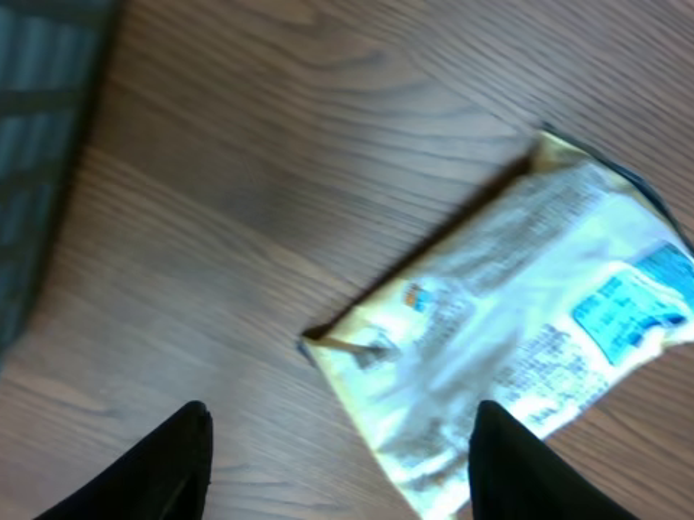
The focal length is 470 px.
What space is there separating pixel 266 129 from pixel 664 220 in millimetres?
204

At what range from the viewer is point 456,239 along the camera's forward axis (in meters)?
0.273

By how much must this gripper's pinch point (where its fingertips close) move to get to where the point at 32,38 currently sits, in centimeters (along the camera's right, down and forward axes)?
(-10.6, -11.1, 6.3)

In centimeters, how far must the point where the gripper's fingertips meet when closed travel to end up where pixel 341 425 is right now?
24.4

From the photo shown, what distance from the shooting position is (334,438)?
1.078 ft

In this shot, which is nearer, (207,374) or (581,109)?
(581,109)

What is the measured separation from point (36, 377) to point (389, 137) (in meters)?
0.281

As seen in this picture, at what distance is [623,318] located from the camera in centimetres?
21.6

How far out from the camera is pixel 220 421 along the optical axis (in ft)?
1.057

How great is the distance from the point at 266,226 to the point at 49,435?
8.75 inches

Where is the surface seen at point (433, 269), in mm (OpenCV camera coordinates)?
(49, 5, 271)

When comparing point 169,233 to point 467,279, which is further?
point 169,233

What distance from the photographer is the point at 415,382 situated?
259 millimetres

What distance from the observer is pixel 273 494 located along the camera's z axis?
343 millimetres

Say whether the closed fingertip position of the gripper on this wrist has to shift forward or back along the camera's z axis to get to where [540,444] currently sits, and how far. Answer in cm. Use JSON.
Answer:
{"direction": "back", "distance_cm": 2.1}

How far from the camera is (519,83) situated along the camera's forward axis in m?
0.257

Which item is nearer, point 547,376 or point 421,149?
point 547,376

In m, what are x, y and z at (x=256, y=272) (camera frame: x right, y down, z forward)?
(-0.056, 0.008, 0.289)

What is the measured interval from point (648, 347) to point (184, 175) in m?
0.253

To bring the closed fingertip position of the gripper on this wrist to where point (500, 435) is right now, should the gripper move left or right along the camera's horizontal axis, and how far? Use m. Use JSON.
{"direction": "right", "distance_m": 0.030}

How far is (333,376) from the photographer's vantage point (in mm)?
287

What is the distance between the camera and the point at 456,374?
9.73 inches

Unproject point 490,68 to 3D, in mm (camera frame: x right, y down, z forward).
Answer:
(77, -103, 255)

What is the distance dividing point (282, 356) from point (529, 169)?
190mm

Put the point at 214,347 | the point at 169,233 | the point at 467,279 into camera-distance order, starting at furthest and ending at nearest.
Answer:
1. the point at 214,347
2. the point at 169,233
3. the point at 467,279

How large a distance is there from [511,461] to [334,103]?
221 millimetres

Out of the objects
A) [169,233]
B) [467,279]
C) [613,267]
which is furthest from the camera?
[169,233]
